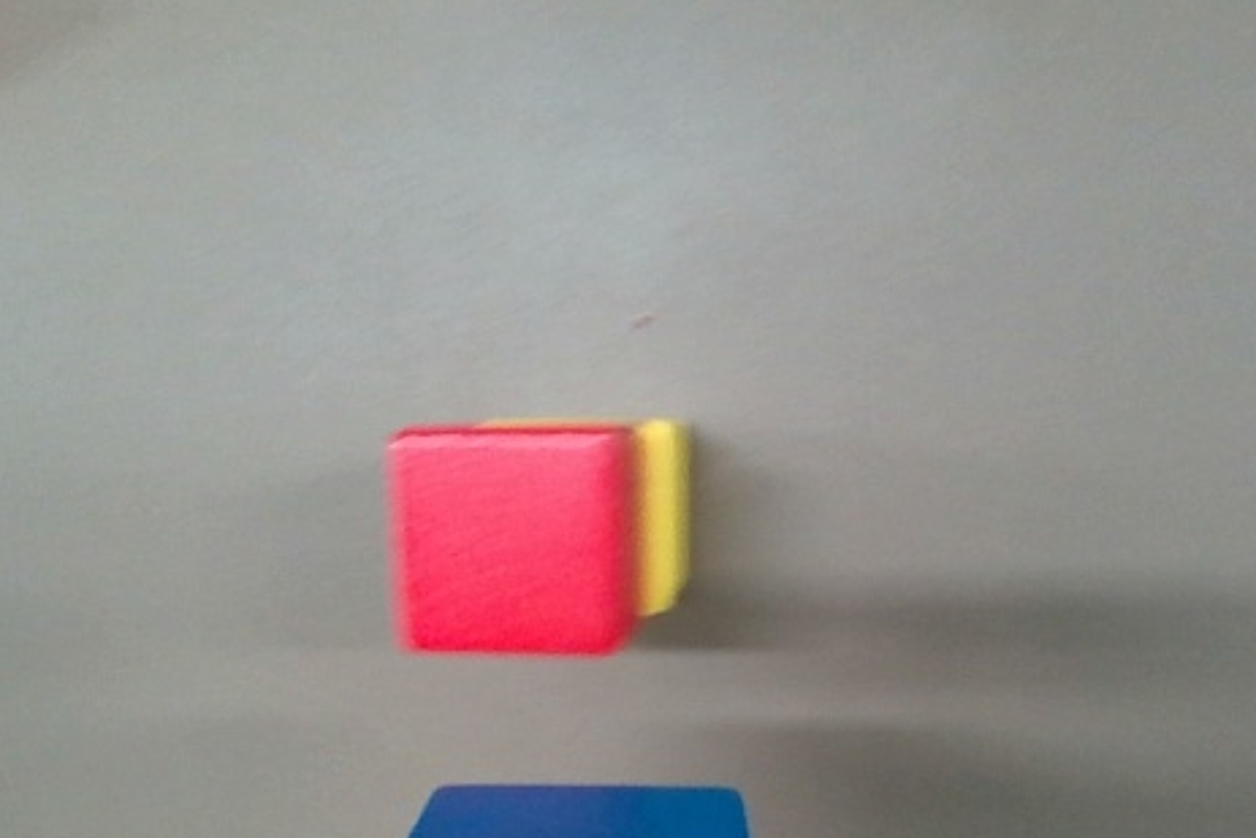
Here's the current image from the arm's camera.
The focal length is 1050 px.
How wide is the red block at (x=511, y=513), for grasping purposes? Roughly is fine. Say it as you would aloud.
Five centimetres
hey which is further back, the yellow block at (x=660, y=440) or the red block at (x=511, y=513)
The yellow block
